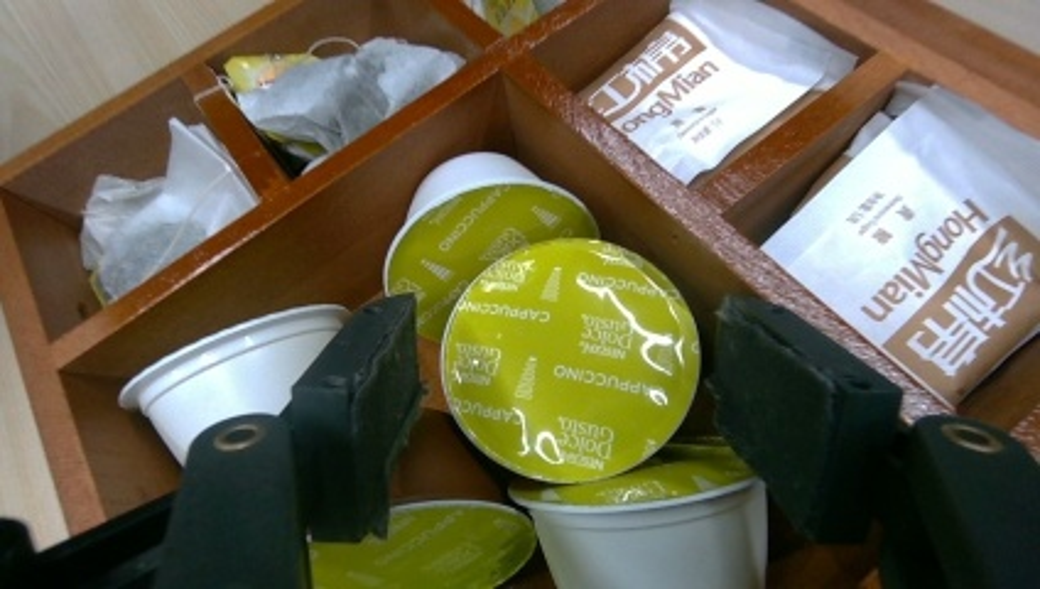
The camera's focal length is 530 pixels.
open gripper how much for the lid seen at (572,347) (centimeters)? Round it. Number only. Answer: 5
